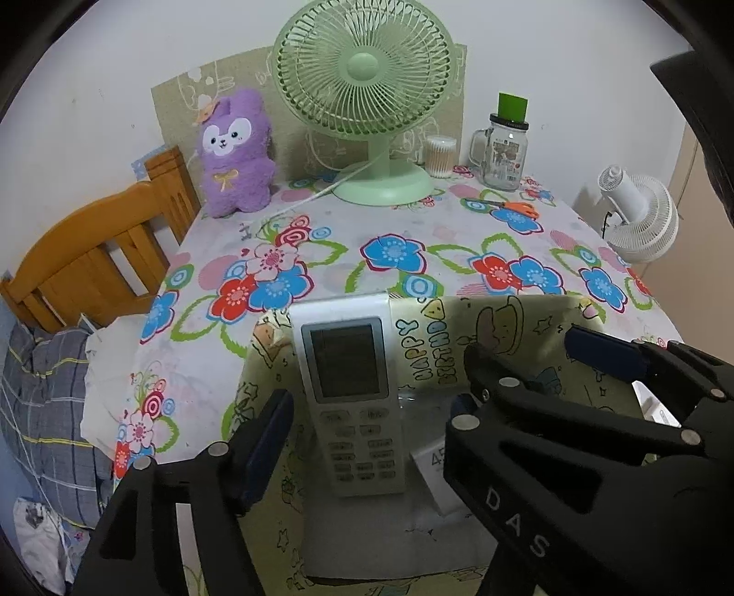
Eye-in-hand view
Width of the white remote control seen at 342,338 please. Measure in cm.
My estimate is 4.2 centimeters.
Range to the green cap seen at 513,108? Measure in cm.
Maybe 32.5 centimeters.
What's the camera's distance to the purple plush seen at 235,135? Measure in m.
Around 0.336 meters.
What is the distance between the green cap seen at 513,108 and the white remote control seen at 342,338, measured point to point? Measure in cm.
approx 48.6 centimeters
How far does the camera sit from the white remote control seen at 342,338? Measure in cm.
The white remote control seen at 342,338 sits about 12.1 centimeters away.
